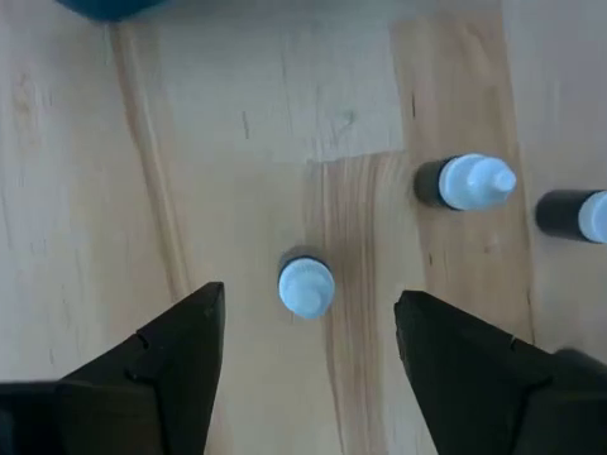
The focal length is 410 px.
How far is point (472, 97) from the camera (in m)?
0.155
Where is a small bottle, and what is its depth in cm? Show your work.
Location: (467, 182)
Endpoints: (463, 156), (466, 209)
Size in pixels = sqrt((466 - 463)^2 + (209 - 156)^2) = 53 px
Actual size: about 1.7 cm
Distance from the camera = focal length * actual size / size in pixels = 410 * 1.7 / 53 = 13.2 cm
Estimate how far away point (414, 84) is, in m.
0.155
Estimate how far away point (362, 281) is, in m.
0.162
